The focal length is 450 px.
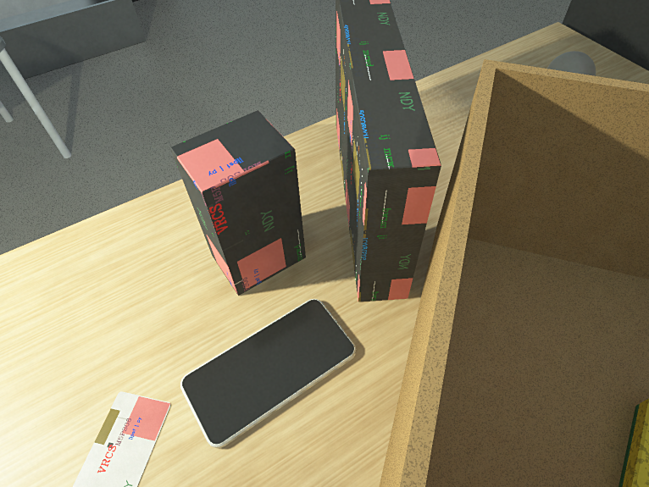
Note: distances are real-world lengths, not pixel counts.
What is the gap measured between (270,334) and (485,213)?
26.2 cm

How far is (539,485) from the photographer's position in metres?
0.380

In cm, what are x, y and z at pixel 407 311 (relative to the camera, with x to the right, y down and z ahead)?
(8.7, 7.2, 48.1)

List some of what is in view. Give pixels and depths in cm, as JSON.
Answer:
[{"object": "phone", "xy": [265, 372], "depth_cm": 43.7}, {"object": "box", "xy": [380, 144], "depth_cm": 34.4}, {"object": "card", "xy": [122, 446], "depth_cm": 40.8}]

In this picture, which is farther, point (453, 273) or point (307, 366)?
point (307, 366)

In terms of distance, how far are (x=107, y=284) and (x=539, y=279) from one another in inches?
18.84

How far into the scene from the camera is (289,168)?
1.321 feet

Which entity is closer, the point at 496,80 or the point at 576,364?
the point at 496,80

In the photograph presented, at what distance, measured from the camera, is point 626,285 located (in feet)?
1.609

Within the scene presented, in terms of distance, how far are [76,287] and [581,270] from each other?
1.842 ft

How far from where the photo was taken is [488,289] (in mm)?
491

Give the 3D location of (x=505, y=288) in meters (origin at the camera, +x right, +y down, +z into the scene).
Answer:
(0.196, 0.049, 0.491)

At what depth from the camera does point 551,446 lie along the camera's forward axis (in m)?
0.397

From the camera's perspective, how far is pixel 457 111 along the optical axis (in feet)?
2.212

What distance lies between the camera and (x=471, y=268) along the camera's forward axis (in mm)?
508

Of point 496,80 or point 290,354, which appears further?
point 290,354

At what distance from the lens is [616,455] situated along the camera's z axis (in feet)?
1.286

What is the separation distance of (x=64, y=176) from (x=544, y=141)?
1.705 metres
